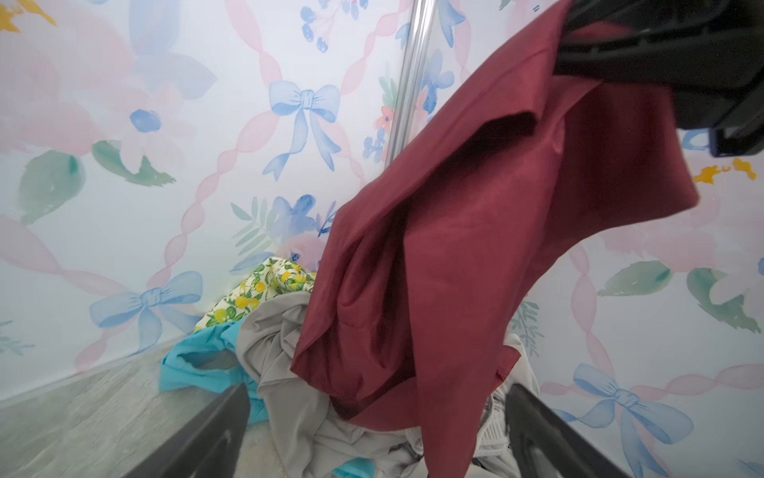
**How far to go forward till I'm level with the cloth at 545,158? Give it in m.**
0.046 m more.

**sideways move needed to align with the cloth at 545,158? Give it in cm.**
It comes to 6.8 cm right.

